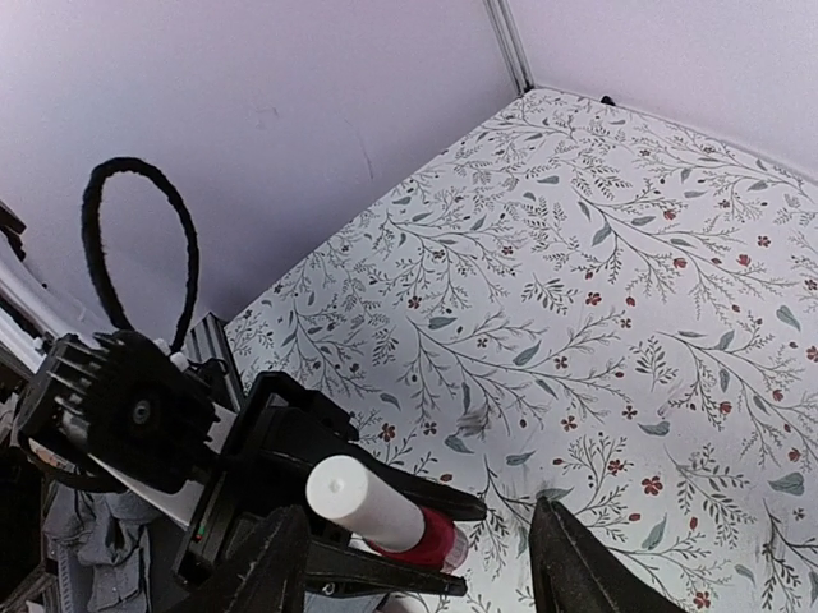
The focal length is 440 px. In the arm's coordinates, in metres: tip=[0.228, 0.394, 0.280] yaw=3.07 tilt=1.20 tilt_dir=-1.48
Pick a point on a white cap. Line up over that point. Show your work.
White cap: at (348, 494)
Where the gripper would land: (416, 526)
Error right in the image ≈ -0.006 m
Error up in the image ≈ 0.003 m
Image right, in the arm's axes = (cos(yaw), sin(yaw)) = (cos(3.07), sin(3.07)) = (-0.997, 0.072)
Image up, in the arm's axes = (-sin(yaw), cos(yaw)) = (-0.072, -0.997)
Move = error right * image right + error up * image up = -0.006 * (-0.997, 0.072) + 0.003 * (-0.072, -0.997) = (0.006, -0.003) m
Target = tip + move = (0.228, 0.394) + (0.006, -0.003) = (0.234, 0.391) m
Distance to move = sqrt(0.006^2 + (-0.003)^2) = 0.007 m
Already lined up (within 0.02 m)? 0.007 < 0.02, so yes
